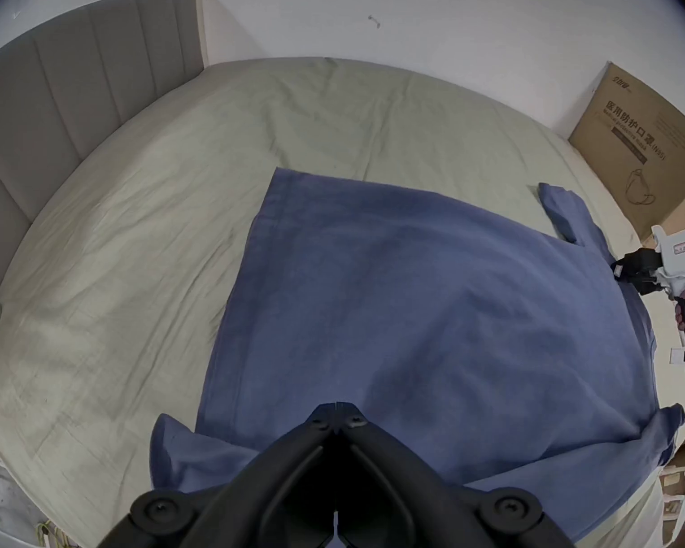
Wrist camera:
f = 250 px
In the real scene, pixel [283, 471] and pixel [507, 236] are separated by 30.1 cm, point to point.
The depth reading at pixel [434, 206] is 25.3 cm.
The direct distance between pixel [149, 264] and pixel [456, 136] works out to 48.6 cm.
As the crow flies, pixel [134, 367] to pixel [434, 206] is 30.5 cm.
